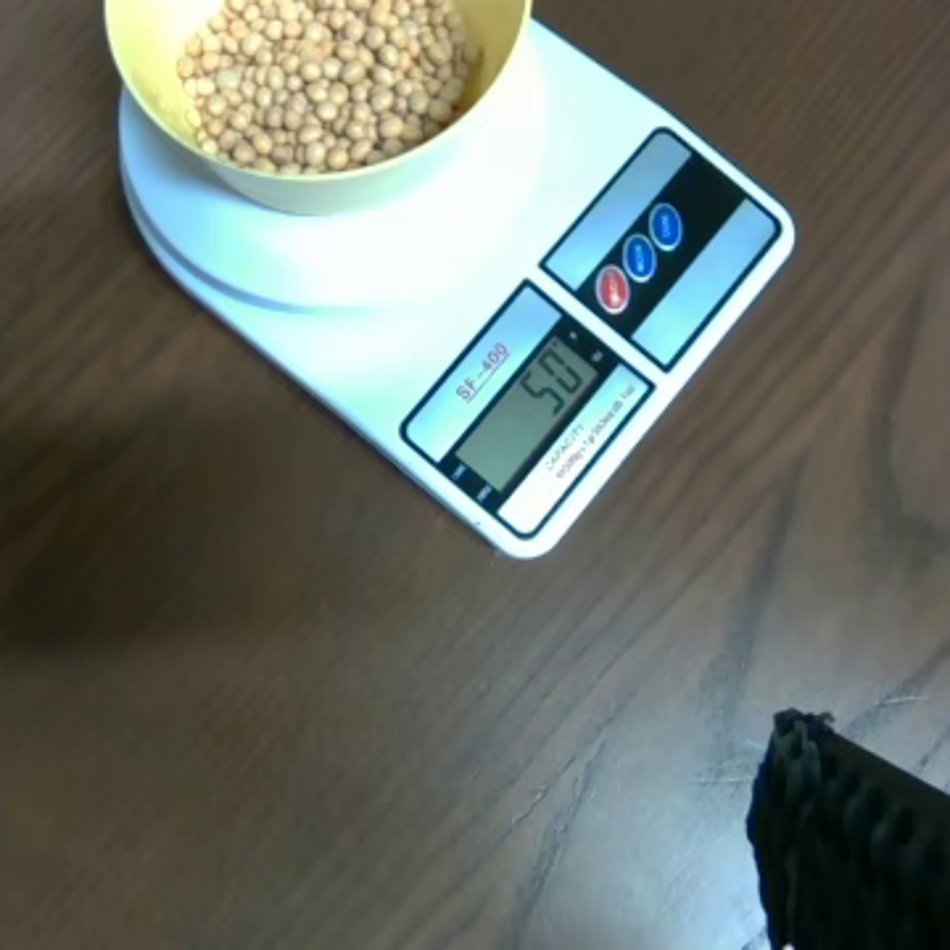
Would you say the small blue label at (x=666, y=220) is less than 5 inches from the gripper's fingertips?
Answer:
nope
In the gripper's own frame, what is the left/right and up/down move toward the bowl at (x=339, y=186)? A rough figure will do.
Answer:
To center the bowl at (x=339, y=186) on the tool axis, the gripper moves 1 centimetre to the left and 4 centimetres up.
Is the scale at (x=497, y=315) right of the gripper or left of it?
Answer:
Right!
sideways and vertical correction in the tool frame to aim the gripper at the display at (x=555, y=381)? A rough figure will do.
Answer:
The alignment correction needed for the display at (x=555, y=381) in the gripper's own frame is 6 centimetres to the right and 2 centimetres down.
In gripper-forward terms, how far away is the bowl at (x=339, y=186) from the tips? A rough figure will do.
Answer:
Approximately 17 centimetres.
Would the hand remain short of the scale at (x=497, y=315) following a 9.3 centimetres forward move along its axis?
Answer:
yep
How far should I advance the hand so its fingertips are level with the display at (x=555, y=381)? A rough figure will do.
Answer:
About 19 centimetres along the axis.
